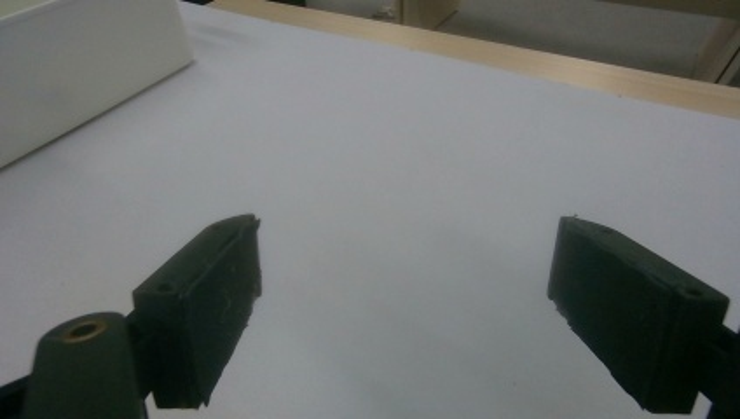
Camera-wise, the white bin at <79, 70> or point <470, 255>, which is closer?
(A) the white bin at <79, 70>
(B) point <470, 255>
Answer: B
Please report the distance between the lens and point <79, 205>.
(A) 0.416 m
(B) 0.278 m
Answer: B
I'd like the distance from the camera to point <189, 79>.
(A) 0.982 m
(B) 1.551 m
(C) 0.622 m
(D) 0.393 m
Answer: D
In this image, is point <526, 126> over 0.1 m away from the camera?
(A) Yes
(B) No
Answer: A
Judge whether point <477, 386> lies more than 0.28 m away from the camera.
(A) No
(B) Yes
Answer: A
